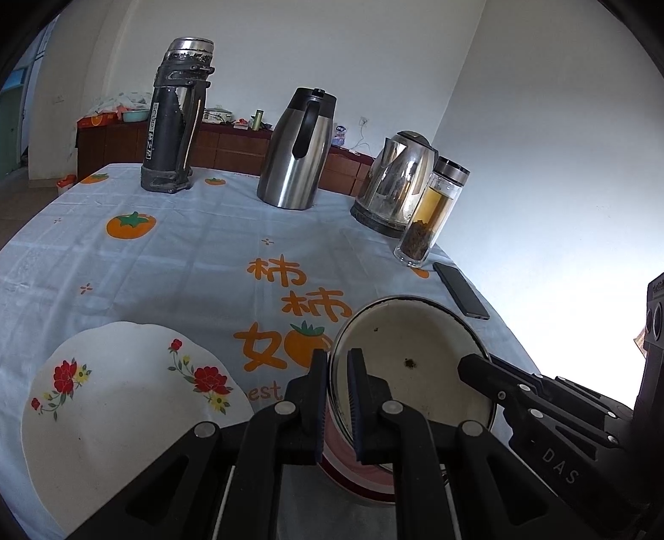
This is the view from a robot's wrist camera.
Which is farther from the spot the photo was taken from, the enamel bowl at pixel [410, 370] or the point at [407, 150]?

point at [407, 150]

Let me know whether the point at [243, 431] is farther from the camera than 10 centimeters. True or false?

False

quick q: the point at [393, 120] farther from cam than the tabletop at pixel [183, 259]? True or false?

True

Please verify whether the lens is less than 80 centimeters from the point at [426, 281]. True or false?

True

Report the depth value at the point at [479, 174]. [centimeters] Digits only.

180.7

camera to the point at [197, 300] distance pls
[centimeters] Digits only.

25.5

